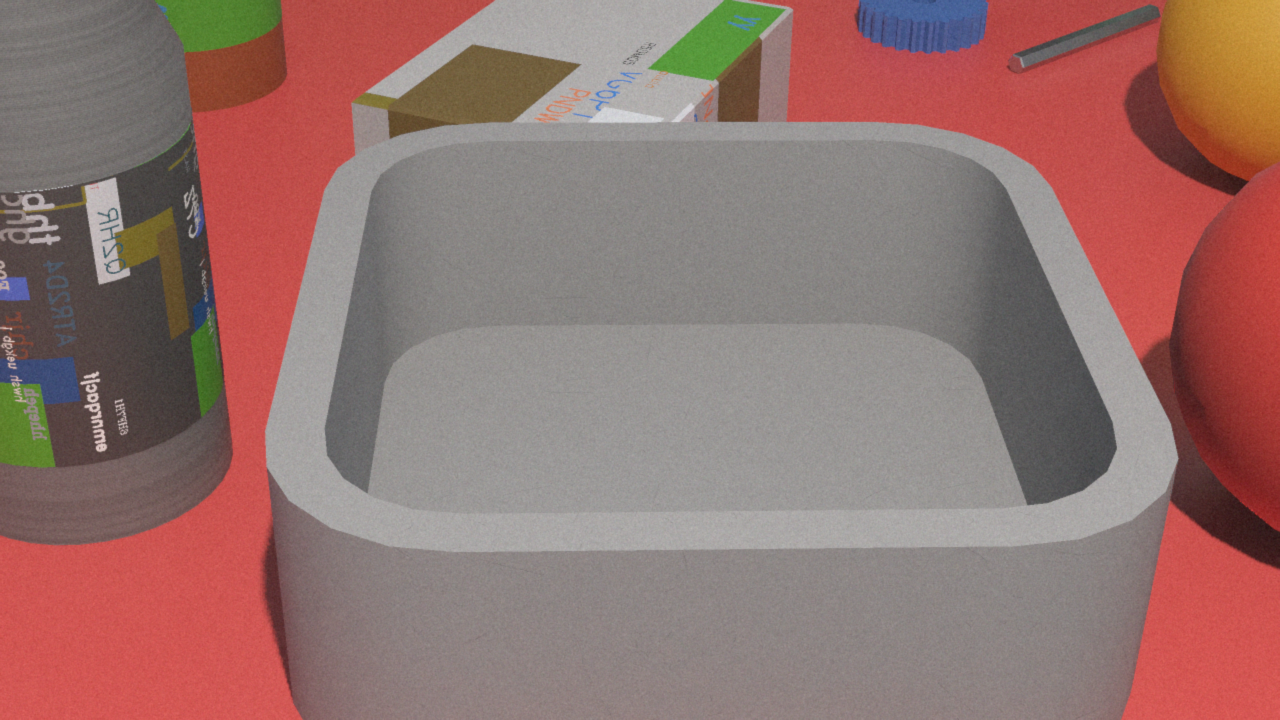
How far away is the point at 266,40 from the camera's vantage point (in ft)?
1.424

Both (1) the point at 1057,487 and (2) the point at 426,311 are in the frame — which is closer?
(1) the point at 1057,487

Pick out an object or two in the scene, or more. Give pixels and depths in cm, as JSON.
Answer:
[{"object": "gear", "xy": [923, 23], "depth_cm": 46.5}]

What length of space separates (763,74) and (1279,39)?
10.6 centimetres

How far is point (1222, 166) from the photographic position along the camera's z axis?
396 mm

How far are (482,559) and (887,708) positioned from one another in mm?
57

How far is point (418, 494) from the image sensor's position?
0.298 m

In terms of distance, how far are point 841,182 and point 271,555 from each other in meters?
0.120

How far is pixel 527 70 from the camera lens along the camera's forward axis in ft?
1.245

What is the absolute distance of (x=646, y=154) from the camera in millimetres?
326

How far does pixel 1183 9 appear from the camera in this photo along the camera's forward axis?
387 mm

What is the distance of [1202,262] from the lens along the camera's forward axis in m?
0.282

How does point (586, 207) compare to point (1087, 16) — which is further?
point (1087, 16)

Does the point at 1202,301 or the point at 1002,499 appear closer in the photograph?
the point at 1202,301

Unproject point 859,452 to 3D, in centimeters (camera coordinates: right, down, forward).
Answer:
(3.7, 1.6, 31.0)

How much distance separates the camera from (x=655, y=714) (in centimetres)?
23.9

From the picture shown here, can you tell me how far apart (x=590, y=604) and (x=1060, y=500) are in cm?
6.1

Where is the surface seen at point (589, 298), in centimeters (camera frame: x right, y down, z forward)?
(-0.9, -1.1, 34.1)
